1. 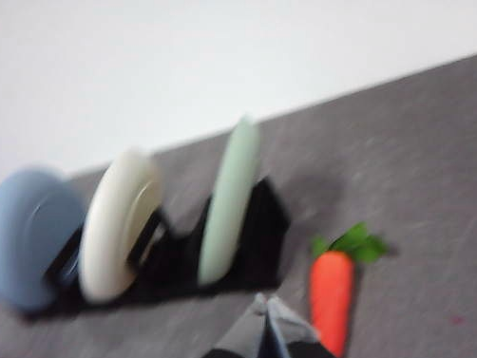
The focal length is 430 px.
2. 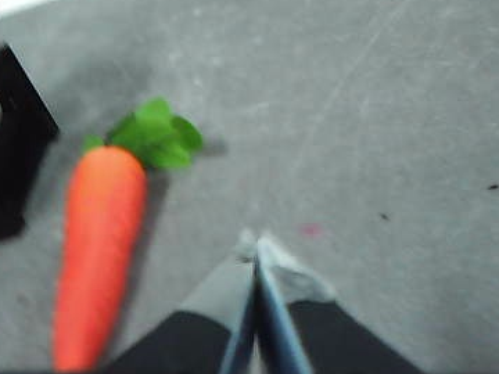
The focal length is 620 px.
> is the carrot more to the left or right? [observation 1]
right
